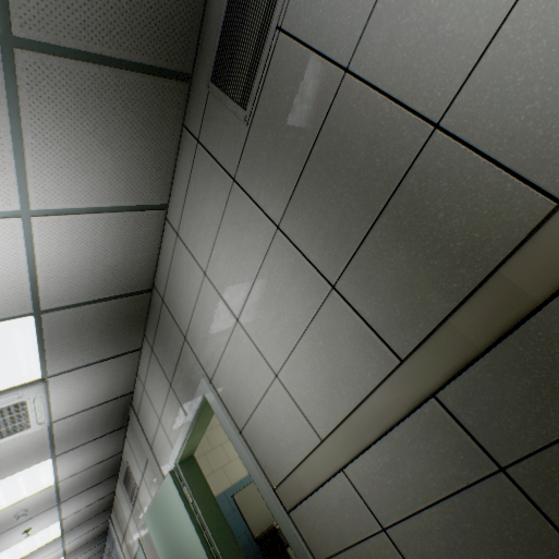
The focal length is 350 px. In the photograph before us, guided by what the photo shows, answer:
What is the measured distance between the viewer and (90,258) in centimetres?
283

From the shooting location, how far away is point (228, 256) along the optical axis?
2.40 meters

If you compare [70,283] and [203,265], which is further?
[70,283]

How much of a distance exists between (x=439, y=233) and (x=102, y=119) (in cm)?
207

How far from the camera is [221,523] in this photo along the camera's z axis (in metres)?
3.67

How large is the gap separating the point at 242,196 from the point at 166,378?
245cm

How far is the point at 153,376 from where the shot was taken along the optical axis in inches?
159

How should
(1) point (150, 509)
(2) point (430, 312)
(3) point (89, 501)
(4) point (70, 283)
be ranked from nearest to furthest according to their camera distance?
(2) point (430, 312)
(4) point (70, 283)
(1) point (150, 509)
(3) point (89, 501)

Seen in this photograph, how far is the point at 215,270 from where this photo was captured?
8.40 ft

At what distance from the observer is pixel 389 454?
166cm

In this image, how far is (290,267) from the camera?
195 cm

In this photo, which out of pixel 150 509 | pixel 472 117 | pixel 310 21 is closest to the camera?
pixel 472 117

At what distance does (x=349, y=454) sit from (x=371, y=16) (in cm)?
197

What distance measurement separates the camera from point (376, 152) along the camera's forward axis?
144 centimetres

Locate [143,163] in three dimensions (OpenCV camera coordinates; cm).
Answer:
(-98, -83, 253)

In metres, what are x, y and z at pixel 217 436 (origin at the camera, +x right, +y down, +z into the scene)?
(-0.84, 2.14, 4.70)

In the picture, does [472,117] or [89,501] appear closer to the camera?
[472,117]

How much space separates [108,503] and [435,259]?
9.00 meters

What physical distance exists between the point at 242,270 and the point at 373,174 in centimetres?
112

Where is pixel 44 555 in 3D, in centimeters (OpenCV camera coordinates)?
(-505, 592, 737)

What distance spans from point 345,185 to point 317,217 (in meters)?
0.22

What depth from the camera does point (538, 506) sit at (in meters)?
1.21

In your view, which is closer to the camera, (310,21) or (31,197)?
(310,21)
